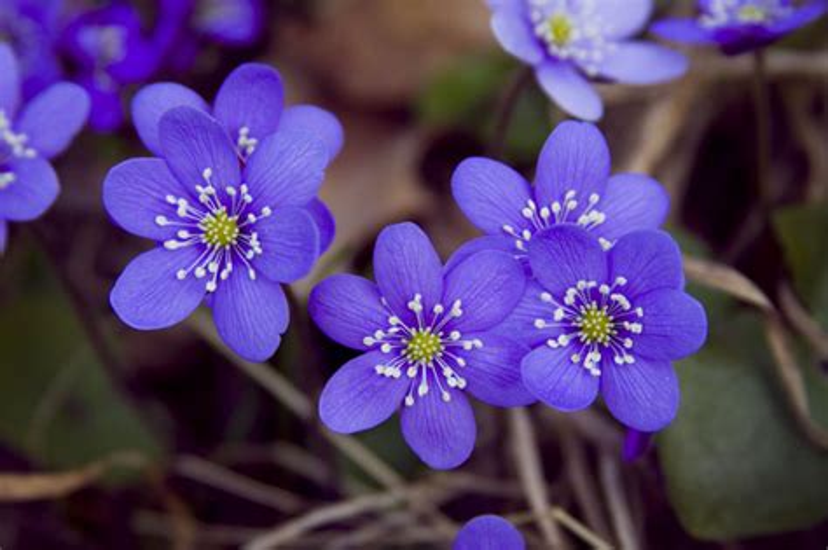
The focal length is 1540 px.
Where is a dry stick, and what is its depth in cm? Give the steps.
Position in the image: (308, 416)
Endpoints: (193, 318), (451, 531)
Size in the image = sqrt((451 - 193)^2 + (531 - 318)^2) = 335 px
True size ≈ 4.5 cm
Distance from the camera = focal length * true size / size in the image = 1540 * 4.5 / 335 = 20.7 cm
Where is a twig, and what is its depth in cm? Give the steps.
Position in the image: (236, 484)
Endpoints: (175, 463), (303, 507)
Size in the image = sqrt((303 - 175)^2 + (507 - 463)^2) = 135 px
True size ≈ 1.8 cm
Distance from the camera = focal length * true size / size in the image = 1540 * 1.8 / 135 = 20.5 cm
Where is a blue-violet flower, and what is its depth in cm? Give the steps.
Position in the image: (421, 343)
Endpoints: (416, 453), (421, 231)
Size in the image = sqrt((421 - 416)^2 + (453 - 231)^2) = 222 px
True size ≈ 2.3 cm
Distance from the camera = focal length * true size / size in the image = 1540 * 2.3 / 222 = 16.0 cm
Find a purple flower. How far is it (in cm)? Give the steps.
Position in the image: (217, 229)
Endpoints: (219, 334), (224, 128)
Size in the image = sqrt((224 - 219)^2 + (334 - 128)^2) = 206 px
True size ≈ 2.2 cm
Distance from the camera = focal length * true size / size in the image = 1540 * 2.2 / 206 = 16.4 cm
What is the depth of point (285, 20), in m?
0.268
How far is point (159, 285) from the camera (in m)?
0.164
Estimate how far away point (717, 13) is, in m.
0.192
